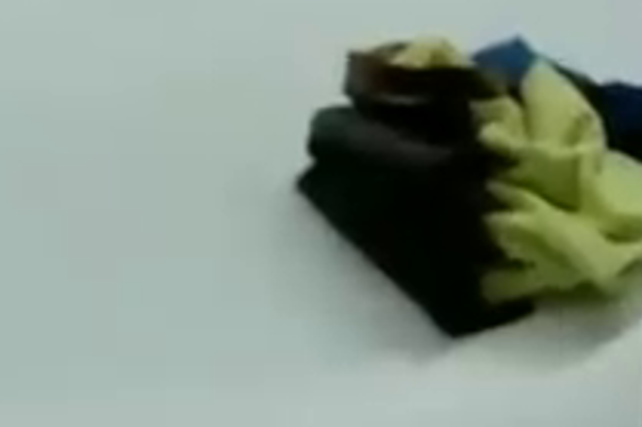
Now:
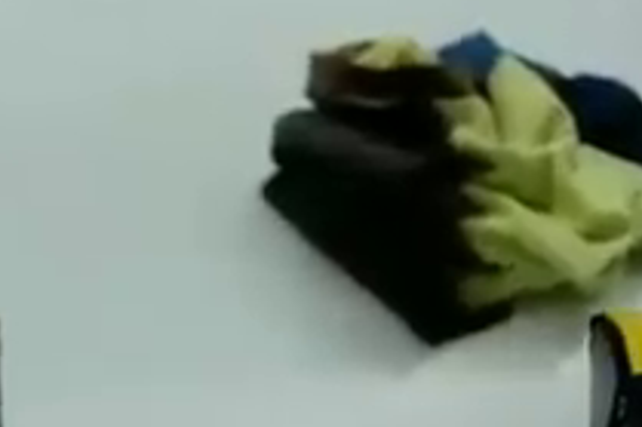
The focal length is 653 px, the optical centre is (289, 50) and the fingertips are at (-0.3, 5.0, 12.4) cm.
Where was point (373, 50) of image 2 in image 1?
[408, 51]
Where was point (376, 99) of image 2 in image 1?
[407, 97]
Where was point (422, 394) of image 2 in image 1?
[442, 388]
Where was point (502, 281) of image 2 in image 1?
[524, 278]
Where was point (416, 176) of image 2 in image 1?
[444, 170]
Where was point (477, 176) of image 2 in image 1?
[502, 173]
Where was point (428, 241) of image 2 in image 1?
[454, 236]
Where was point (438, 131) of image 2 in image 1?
[469, 129]
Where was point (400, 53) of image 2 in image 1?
[434, 54]
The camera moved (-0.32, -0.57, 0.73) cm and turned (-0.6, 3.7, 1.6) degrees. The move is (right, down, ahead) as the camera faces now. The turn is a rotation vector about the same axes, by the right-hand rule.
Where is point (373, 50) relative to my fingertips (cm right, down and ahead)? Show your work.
Match in image 1: (408, 51)
Lens distortion: too large to triangulate
Depth: about 32.9 cm
Right of the camera = (x - centre x) * depth / focal length = (373 - 289) * 32.9 / 653 = 4.2 cm
Down from the camera = (y - centre y) * depth / focal length = (50 - 50) * 32.9 / 653 = 0.0 cm
Offset = (right, down, depth) - fingertips = (4.2, 0.0, 32.9) - (-0.3, 5.0, 12.4) = (4.5, -5.0, 20.5) cm
Between the fingers? no
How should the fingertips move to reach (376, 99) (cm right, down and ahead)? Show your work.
Match in image 1: (407, 97)
Lens distortion: too large to triangulate
Depth: about 30.4 cm
Right of the camera = (x - centre x) * depth / focal length = (376 - 289) * 30.4 / 653 = 4.1 cm
Down from the camera = (y - centre y) * depth / focal length = (99 - 50) * 30.4 / 653 = 2.3 cm
Offset = (right, down, depth) - fingertips = (4.1, 2.3, 30.4) - (-0.3, 5.0, 12.4) = (4.4, -2.7, 18.0) cm
Between the fingers? no
